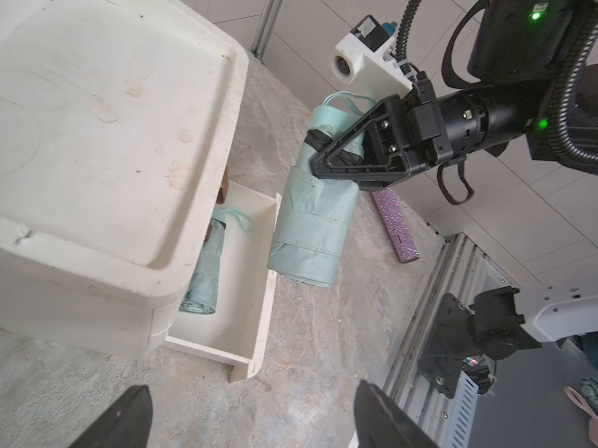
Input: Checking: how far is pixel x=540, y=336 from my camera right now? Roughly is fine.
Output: Approximately 465 millimetres.
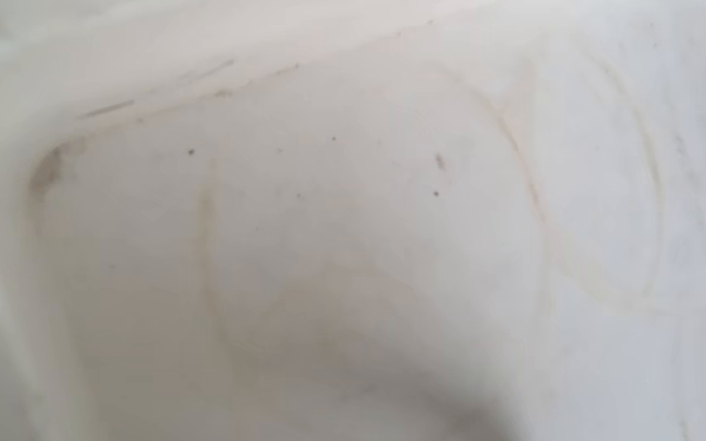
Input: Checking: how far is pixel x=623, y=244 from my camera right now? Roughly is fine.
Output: Approximately 114 millimetres.
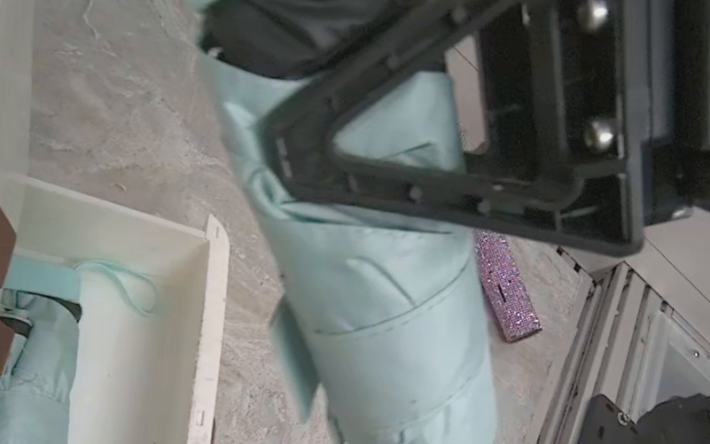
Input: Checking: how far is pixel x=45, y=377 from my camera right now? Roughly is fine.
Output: Approximately 332 millimetres.
